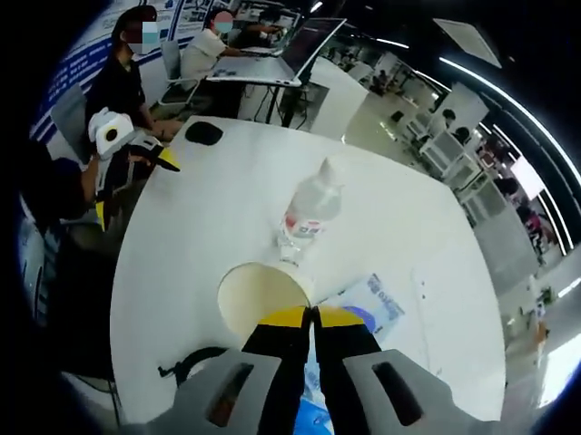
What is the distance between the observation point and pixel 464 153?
193.3 centimetres

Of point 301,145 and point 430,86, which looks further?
point 430,86

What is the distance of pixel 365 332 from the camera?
0.083 m

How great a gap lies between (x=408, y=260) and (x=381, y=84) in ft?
18.113

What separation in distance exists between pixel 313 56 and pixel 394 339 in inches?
27.17

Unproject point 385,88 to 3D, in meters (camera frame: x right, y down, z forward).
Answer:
(2.136, -3.661, 4.007)

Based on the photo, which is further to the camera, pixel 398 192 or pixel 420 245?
pixel 398 192

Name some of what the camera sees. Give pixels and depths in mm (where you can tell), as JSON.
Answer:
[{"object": "laptop", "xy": [305, 49]}, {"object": "black mouse", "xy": [202, 133], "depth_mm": 375}, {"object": "white table", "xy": [200, 245], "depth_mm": 266}, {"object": "packet", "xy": [372, 304], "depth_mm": 291}, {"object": "cream paper cup", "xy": [259, 301], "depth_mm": 115}, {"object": "bottle", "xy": [310, 212], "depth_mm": 219}]

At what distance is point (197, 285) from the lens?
0.233 metres

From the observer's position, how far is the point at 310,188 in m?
0.210

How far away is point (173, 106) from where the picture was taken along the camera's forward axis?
1.078 m

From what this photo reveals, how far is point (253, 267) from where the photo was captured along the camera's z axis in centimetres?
11.9

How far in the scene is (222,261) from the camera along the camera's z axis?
267 mm

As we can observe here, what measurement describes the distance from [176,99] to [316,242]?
1.684 metres

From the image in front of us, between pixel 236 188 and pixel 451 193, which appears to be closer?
pixel 236 188

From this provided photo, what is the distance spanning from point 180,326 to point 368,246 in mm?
367

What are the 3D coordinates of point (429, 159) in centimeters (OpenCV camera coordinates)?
(185.0, -95.0, 236.5)

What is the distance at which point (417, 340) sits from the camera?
29.2cm
